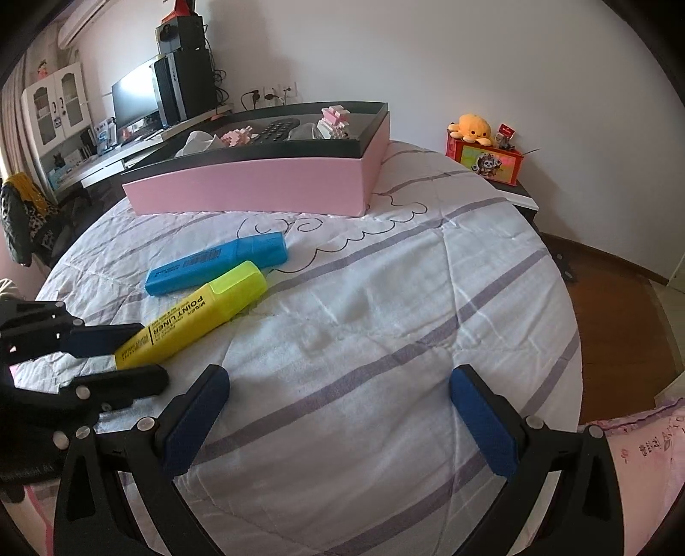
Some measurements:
Prompt: how far away is the spot at pixel (426,307) from the camera in this shot
Options: 7.8 cm | 12.6 cm
Response: 12.6 cm

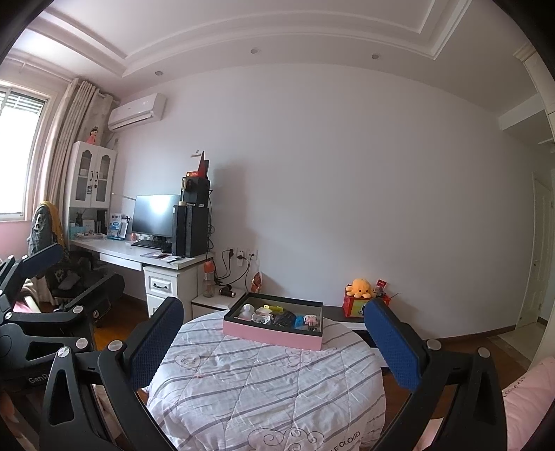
Prompt: how far away is the spot at pixel (373,258) from the camera in this shot
Options: 514.1 cm | 282.8 cm | 155.5 cm | 934.7 cm
Response: 155.5 cm

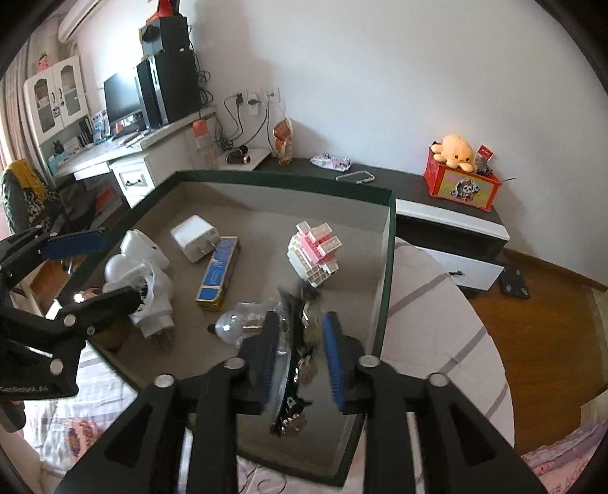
Prompt: how far away is the spot at pixel (285,116) from the camera in this shot
Options: 97.2 cm | 59.5 cm
Response: 97.2 cm

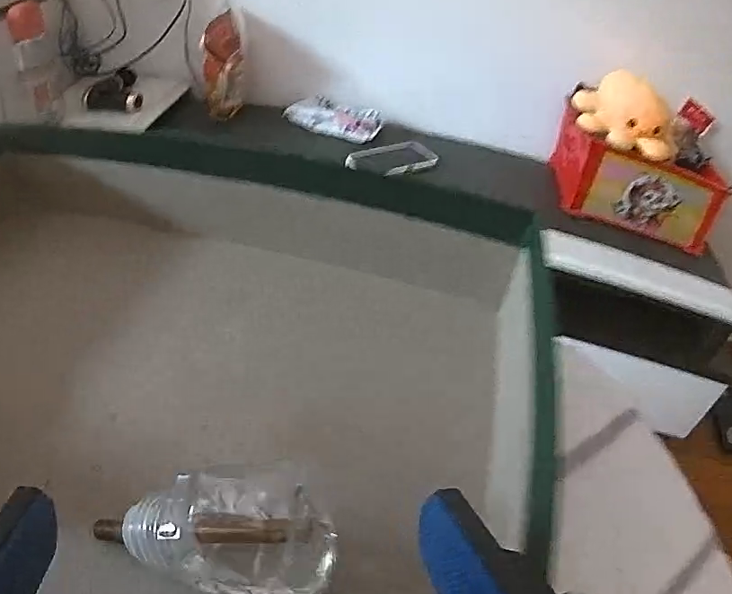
Prompt: how far away is the spot at pixel (654,402) from the camera in this shot
Options: 28.6 cm | 99.6 cm | 53.4 cm
Response: 99.6 cm

